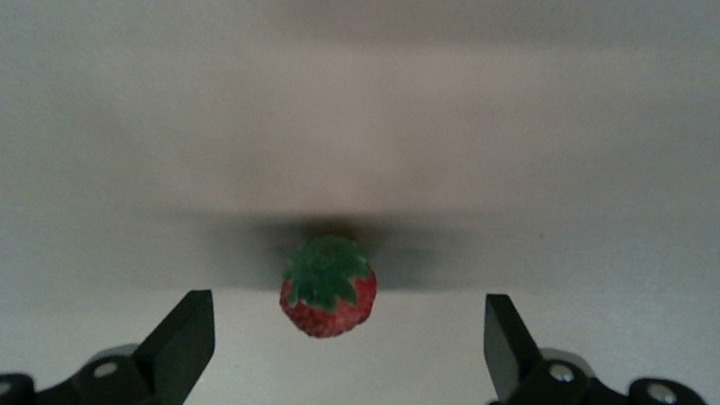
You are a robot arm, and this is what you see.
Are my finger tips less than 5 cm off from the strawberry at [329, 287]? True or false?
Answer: True
